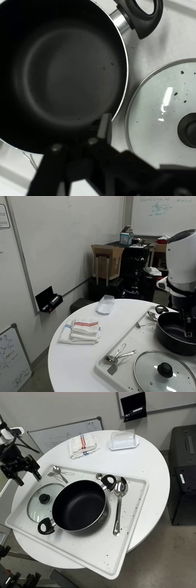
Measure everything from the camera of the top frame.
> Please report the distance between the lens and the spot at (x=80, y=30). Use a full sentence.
From the lens, the spot at (x=80, y=30) is about 40.1 centimeters away.
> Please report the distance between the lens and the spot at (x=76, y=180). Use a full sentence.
From the lens, the spot at (x=76, y=180) is about 11.7 centimeters away.
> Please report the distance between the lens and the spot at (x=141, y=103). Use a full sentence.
From the lens, the spot at (x=141, y=103) is about 37.7 centimeters away.
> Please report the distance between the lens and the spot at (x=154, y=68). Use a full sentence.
From the lens, the spot at (x=154, y=68) is about 37.0 centimeters away.
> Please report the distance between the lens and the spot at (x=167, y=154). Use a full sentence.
From the lens, the spot at (x=167, y=154) is about 36.9 centimeters away.
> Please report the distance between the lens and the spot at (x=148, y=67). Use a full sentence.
From the lens, the spot at (x=148, y=67) is about 37.3 centimeters away.
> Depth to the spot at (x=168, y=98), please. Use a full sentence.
The scene depth at the spot at (x=168, y=98) is 36.3 centimeters.
